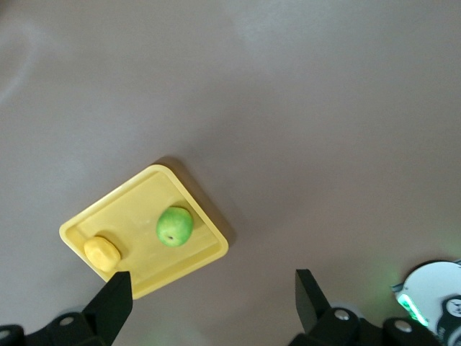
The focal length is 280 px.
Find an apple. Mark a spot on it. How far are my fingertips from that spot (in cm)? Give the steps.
Where the fingertips would meet: at (213, 275), depth: about 16.4 cm
Apple: at (175, 223), depth: about 57.9 cm
Ahead = object depth - fingertip depth = 57.9 - 16.4 = 41.5 cm
Right of the fingertips: about -10.7 cm
Down from the fingertips: about 4.3 cm
Straight-line distance = sqrt(ahead^2 + right^2 + down^2) = sqrt(41.5^2 + (-10.7)^2 + 4.3^2) = 43.1 cm
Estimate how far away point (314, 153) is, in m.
0.563
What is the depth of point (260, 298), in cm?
73.6
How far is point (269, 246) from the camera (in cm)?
66.5
